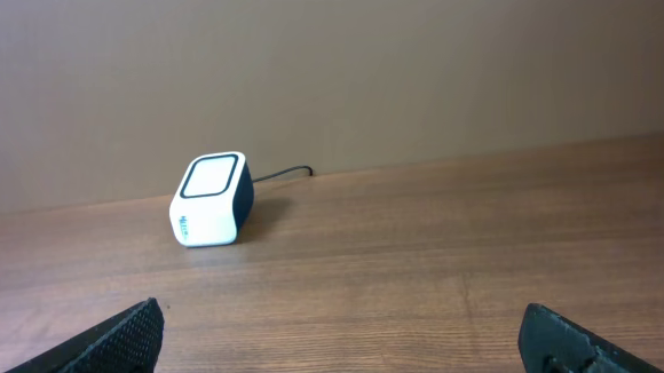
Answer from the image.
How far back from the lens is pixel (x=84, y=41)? 58.4cm.
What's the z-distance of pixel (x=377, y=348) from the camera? 30.3cm.
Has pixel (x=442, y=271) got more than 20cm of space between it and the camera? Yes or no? Yes.
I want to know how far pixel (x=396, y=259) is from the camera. 40.4cm.
